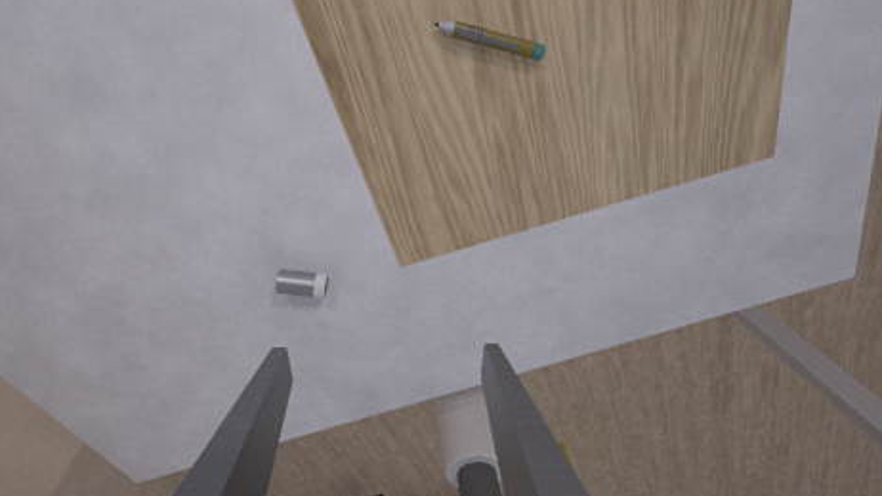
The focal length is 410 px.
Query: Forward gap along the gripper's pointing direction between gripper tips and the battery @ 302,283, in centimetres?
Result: 24.5 cm.
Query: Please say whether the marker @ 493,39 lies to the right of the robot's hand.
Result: Yes.
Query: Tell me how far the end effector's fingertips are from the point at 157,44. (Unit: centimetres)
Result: 33.8 cm.
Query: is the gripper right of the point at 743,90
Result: No.
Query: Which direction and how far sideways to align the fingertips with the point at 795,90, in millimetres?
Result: Right: 345 mm.
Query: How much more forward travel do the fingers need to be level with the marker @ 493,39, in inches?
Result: 10.0 in.
